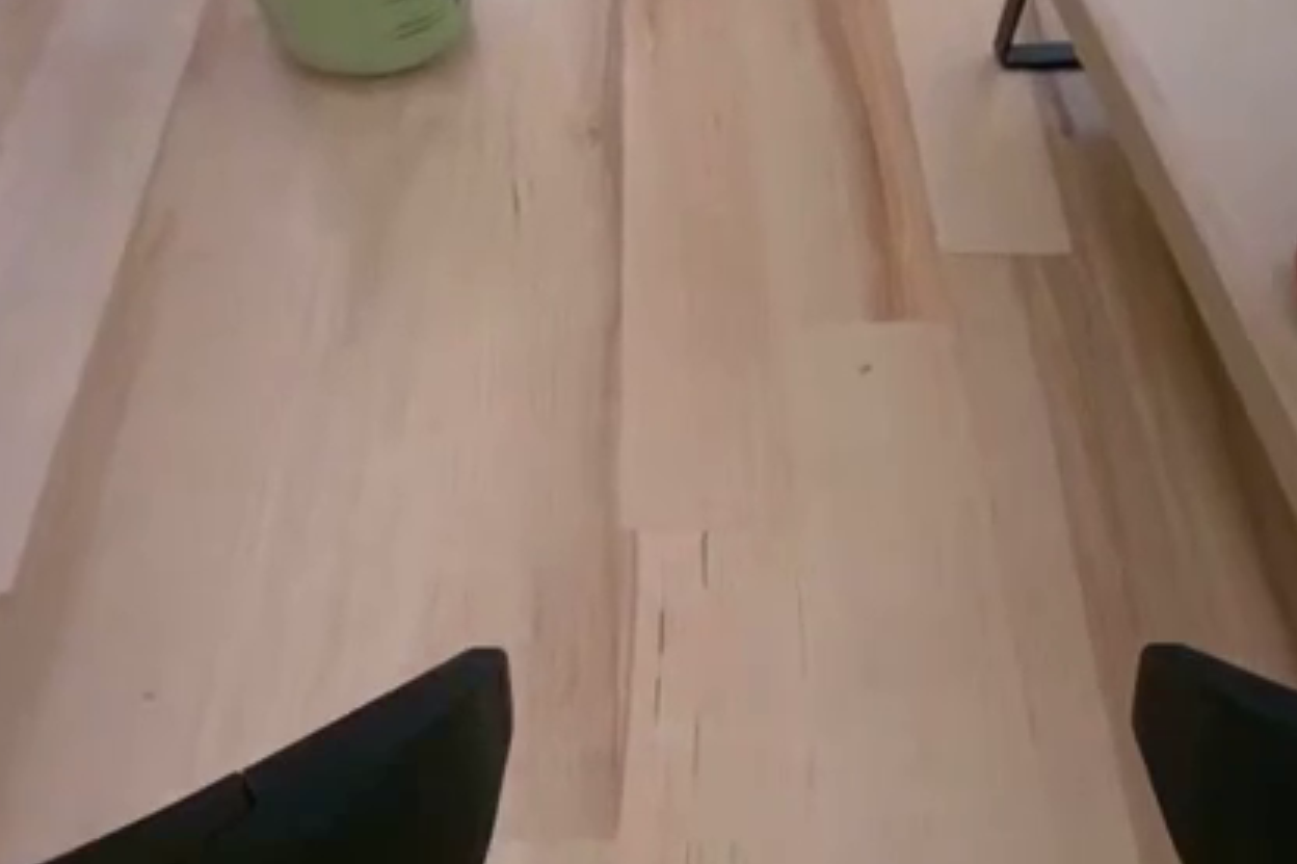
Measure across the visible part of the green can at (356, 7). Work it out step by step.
Actual span ≈ 5.9 cm
Opposite edges: (263, 7), (466, 7)
Apparent span = 466 - 263 = 203 px
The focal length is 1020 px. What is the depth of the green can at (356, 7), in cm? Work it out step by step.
Distance from the camera = focal length · actual span / apparent span = 1020 · 5.9 / 203 = 29.6 cm
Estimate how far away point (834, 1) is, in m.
0.352
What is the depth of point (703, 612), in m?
0.236
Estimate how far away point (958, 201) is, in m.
0.308
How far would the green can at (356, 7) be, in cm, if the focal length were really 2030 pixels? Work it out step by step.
Distance from the camera = focal length · actual span / apparent span = 2030 · 5.9 / 203 = 59.0 cm
